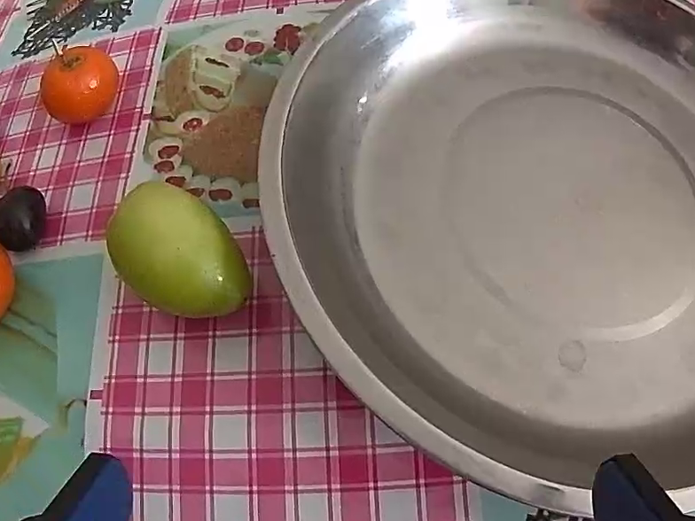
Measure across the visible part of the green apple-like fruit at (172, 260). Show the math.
Real size ≈ 3.6 cm
Edge pixels: (138, 295), (217, 216)
Size in the image = √((217 − 138)² + (295 − 216)²) = 112 px
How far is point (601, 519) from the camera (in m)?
0.098
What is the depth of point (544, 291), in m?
0.182
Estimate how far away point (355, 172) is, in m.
0.199
